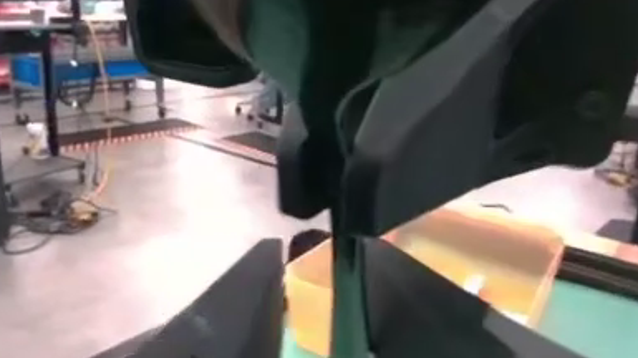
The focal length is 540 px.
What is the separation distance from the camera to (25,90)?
3.786 metres

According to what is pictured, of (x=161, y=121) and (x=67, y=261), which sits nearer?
(x=67, y=261)

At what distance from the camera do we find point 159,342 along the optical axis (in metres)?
0.064

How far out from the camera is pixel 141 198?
314.1 cm

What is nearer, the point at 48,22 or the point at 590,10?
the point at 590,10

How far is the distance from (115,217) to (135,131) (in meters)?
1.749

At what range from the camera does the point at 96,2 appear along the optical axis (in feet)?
14.647

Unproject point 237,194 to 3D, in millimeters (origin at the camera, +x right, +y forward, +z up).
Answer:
(-502, 3276, -96)

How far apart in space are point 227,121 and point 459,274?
447.6 centimetres

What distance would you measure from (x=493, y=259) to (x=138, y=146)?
12.655 ft

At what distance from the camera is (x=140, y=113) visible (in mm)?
4792

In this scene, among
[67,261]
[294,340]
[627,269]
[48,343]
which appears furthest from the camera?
[67,261]

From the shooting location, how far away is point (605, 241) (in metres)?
0.719

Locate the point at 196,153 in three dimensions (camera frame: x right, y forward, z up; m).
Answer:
(-0.947, 4.072, 0.198)

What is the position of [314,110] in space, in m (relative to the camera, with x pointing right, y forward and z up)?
(-0.001, 0.102, 0.013)

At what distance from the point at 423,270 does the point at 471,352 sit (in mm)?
27

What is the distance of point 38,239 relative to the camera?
2.514 metres

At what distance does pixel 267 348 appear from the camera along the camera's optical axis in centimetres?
7.3

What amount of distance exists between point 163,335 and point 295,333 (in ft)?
1.333

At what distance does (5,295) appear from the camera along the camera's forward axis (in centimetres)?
201.7

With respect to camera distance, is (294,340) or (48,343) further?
(48,343)

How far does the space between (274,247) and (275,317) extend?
23 mm

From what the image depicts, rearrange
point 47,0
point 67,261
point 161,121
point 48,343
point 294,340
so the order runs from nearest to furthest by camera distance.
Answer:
point 294,340, point 48,343, point 67,261, point 47,0, point 161,121
